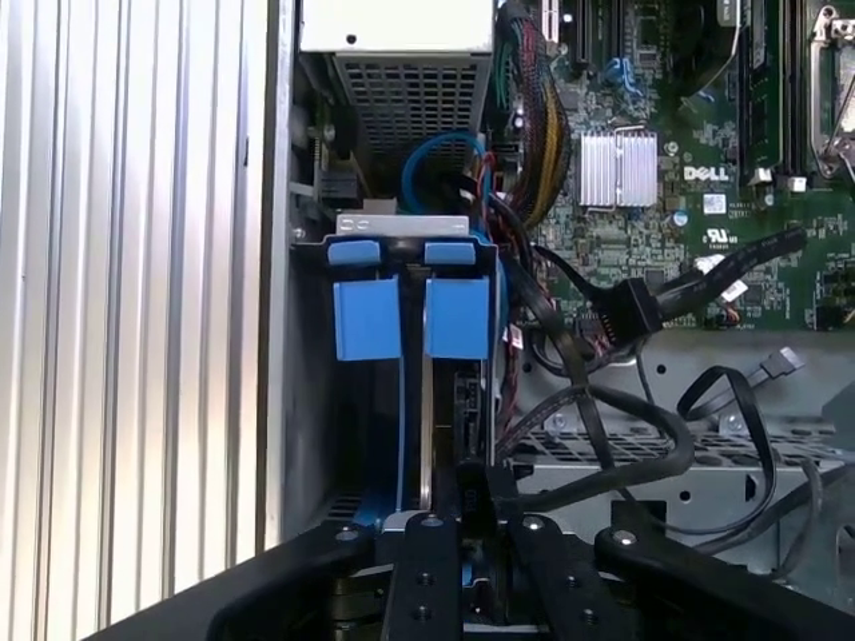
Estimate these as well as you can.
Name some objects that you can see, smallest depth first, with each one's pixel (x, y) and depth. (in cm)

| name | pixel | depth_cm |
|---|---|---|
| black cable | [796, 553] | 19.2 |
| black cable | [800, 496] | 20.5 |
| black cable | [516, 226] | 23.3 |
| multicolored wire bundle | [523, 60] | 23.6 |
| blue cable | [414, 206] | 24.0 |
| black cable | [744, 397] | 24.1 |
| blue cable | [619, 71] | 29.8 |
| silver heatsink | [615, 168] | 30.2 |
| black cable | [589, 291] | 30.3 |
| green motherboard | [730, 176] | 30.7 |
| black cable | [536, 339] | 30.8 |

